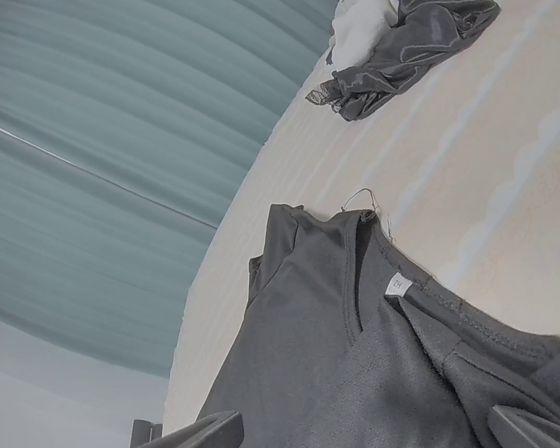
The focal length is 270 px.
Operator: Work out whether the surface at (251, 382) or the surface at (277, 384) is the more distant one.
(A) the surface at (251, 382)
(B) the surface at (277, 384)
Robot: A
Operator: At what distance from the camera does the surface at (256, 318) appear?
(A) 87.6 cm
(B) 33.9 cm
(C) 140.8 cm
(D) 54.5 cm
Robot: B
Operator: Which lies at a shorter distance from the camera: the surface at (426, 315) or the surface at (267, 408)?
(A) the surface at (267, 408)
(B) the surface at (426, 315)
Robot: B
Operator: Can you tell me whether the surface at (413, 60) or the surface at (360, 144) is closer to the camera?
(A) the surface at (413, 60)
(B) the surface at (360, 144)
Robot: A
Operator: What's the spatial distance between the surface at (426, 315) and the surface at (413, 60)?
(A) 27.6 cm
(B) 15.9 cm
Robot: A
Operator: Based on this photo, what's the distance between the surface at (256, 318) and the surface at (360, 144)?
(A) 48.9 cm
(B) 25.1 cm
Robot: B
